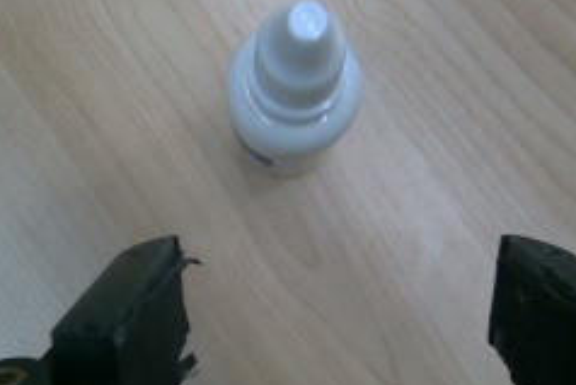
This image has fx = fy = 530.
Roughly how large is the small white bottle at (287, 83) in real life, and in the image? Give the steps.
Actual size ≈ 2.8 cm
Edges: (245, 40), (340, 136)
Size in pixels = sqrt((340 - 245)^2 + (136 - 40)^2) = 135 px
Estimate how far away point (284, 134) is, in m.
0.112
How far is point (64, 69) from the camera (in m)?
0.160
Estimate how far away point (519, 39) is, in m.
0.168
